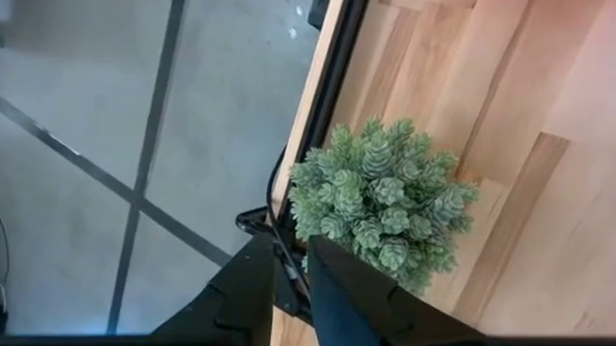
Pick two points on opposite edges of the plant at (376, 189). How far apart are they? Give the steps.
Physical size ~ 14.0 cm
Endpoints: (307, 156), (465, 232)
Size in the image = sqrt((465 - 307)**2 + (232 - 156)**2) = 175 px
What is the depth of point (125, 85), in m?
1.878
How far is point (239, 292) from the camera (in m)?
0.072
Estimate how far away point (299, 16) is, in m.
1.337
